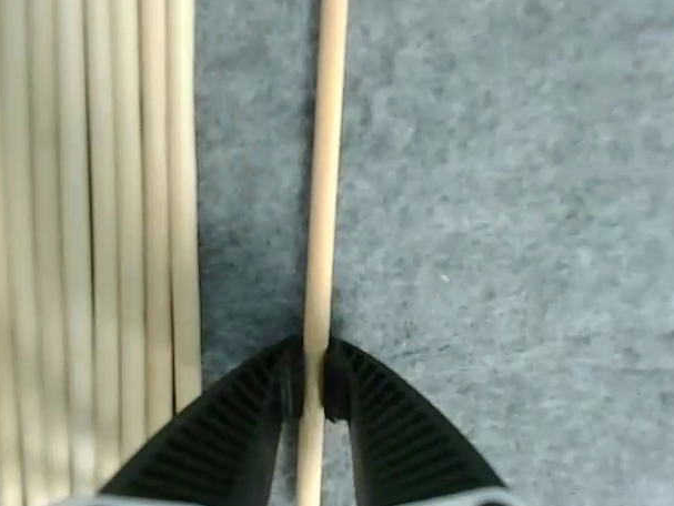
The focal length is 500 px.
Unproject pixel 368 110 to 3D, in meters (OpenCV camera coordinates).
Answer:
(0.008, -0.039, 0.136)

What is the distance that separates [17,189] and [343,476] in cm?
12.3

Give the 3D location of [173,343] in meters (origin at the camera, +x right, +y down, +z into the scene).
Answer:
(-0.047, 0.026, 0.147)

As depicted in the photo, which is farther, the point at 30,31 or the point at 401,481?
the point at 30,31

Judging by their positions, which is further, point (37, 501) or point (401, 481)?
point (37, 501)

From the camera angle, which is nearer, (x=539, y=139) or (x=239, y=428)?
(x=239, y=428)

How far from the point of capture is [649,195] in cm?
13.7

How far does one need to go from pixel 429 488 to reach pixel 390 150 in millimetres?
88

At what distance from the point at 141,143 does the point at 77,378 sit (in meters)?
0.07

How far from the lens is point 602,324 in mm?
140

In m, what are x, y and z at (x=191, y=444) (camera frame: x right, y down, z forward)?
(-0.026, 0.034, 0.089)

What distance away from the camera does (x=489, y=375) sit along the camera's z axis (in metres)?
0.14

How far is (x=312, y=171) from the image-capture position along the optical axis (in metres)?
0.14

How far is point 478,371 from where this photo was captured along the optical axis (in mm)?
144

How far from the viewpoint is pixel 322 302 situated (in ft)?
0.45

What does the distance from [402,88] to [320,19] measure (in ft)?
0.09

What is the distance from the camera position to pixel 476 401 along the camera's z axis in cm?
14.6

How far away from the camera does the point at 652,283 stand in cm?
14.0

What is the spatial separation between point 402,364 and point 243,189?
0.224 feet

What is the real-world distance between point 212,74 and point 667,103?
12.3 centimetres

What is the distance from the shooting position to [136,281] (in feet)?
0.47
